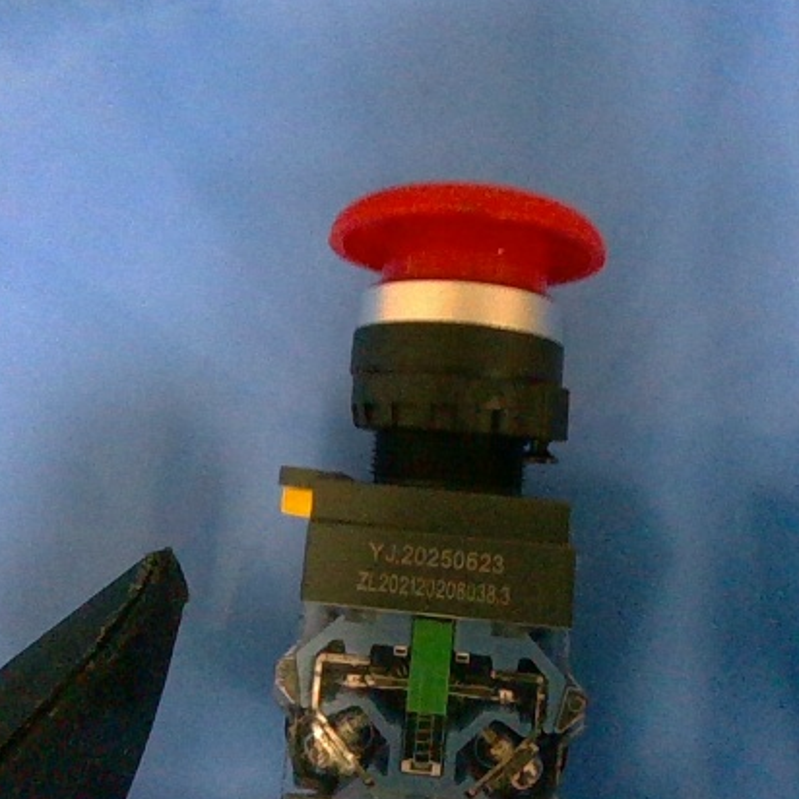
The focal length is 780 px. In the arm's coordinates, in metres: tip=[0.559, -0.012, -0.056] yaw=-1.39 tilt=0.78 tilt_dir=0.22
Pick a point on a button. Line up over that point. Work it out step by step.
Button: pixel (437, 505)
Spot straight below the gripper: (480, 560)
Offset right in the picture ~ -0.006 m
Offset up in the picture ~ 0.006 m
Picture right, in the arm's axes = (cos(yaw), sin(yaw)) = (cos(-1.39), sin(-1.39)) = (0.180, -0.984)
Picture up, in the arm's axes = (-sin(yaw), cos(yaw)) = (0.984, 0.180)
Move = offset right * picture right + offset up * picture up = -0.006 * (0.180, -0.984) + 0.006 * (0.984, 0.180) = (0.005, 0.007) m
New position = tip + move = (0.559, -0.012) + (0.005, 0.007) = (0.564, -0.005) m
Distance to move = sqrt(0.005**2 + 0.007**2) = 0.009 m
Lined up before moving (within 0.02 m)? 0.009 < 0.02, so yes
